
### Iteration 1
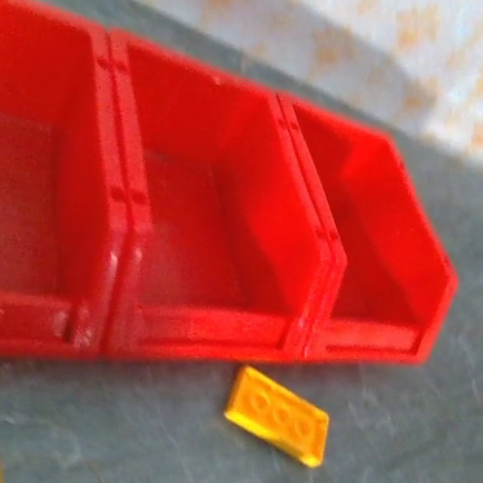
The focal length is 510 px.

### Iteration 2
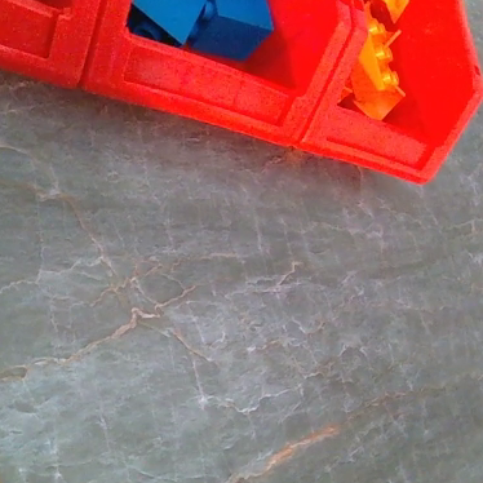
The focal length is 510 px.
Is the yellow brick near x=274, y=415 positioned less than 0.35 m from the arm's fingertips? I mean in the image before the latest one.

yes

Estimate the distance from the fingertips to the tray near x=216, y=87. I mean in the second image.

About 0.198 m.

